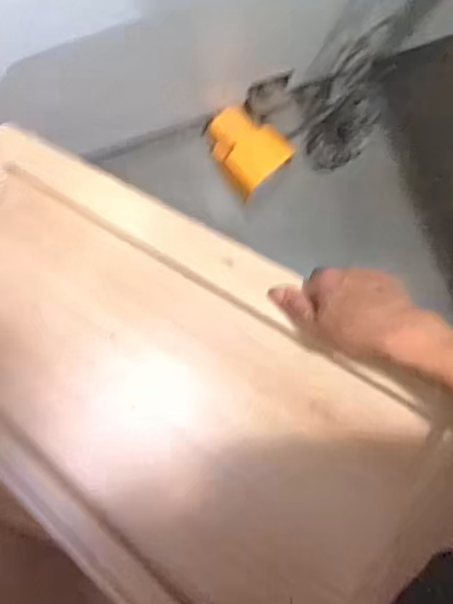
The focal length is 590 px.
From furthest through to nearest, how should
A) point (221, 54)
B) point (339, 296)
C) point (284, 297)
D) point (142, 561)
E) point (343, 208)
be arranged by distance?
1. point (343, 208)
2. point (221, 54)
3. point (142, 561)
4. point (284, 297)
5. point (339, 296)

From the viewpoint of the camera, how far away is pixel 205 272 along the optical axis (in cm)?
63.9

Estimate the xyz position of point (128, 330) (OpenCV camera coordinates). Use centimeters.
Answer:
(-11.6, 3.3, 69.3)

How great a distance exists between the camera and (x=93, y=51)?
3.984ft

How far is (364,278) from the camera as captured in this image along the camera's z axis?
53.9 centimetres

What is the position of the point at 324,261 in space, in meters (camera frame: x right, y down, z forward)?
(0.236, -0.099, 1.441)

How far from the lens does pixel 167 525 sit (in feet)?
2.096

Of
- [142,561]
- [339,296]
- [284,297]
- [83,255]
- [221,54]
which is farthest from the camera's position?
[221,54]

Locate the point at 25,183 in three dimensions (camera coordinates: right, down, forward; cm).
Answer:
(-27.9, -16.4, 80.4)

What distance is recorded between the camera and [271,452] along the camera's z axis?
0.604 m

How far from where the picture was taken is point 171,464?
0.647m

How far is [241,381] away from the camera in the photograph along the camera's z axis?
62.2 centimetres

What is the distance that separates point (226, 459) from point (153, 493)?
0.092 meters

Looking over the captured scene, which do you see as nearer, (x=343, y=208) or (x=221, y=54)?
(x=221, y=54)

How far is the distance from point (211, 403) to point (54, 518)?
0.223 metres

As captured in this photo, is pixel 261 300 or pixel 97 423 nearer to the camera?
pixel 261 300

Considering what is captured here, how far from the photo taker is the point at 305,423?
1.908 ft

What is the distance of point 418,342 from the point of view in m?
0.474

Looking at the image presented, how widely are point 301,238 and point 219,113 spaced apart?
355 mm

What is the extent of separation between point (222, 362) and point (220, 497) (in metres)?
0.139

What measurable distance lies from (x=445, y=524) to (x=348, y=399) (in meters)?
0.126

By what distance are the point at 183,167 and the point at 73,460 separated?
0.825m
